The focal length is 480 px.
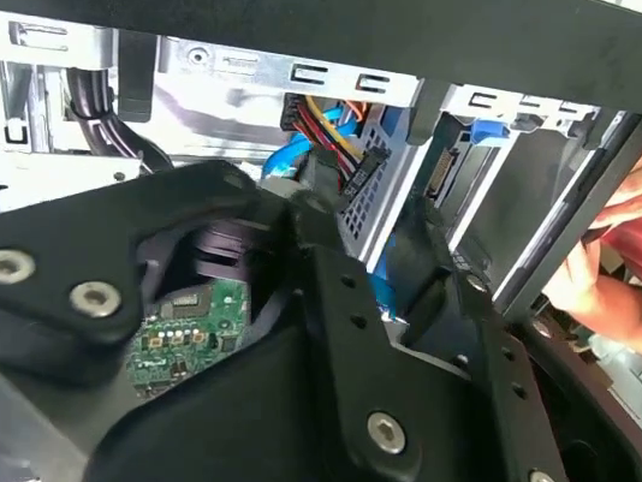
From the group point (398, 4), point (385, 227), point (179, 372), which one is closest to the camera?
point (398, 4)

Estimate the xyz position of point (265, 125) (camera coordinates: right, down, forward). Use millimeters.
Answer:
(-40, -83, 340)

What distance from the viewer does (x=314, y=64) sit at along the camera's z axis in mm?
140

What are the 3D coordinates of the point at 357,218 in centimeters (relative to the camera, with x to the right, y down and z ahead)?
(2.0, -1.3, 26.0)

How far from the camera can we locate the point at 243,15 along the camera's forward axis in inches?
4.74

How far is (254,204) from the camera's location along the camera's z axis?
111mm

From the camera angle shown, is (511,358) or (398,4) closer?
(511,358)

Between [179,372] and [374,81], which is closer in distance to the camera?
[374,81]

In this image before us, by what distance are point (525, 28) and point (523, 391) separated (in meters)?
0.121

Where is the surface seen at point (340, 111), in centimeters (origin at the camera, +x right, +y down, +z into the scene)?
(1.1, -6.9, 25.0)

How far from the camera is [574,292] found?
56.0 cm

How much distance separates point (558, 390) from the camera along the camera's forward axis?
103 millimetres

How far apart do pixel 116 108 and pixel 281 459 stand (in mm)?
140

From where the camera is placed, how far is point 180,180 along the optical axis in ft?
0.324

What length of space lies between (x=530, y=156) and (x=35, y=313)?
0.859ft

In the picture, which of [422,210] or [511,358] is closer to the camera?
[511,358]

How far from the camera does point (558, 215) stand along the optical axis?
0.237 m

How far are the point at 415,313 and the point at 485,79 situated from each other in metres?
0.087

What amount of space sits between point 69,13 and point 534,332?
0.132 m

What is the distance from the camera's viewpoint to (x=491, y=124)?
197 millimetres

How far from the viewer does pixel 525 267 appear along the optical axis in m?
0.258

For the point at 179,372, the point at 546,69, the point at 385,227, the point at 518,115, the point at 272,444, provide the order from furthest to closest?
the point at 179,372, the point at 385,227, the point at 518,115, the point at 546,69, the point at 272,444

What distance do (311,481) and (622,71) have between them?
191 mm
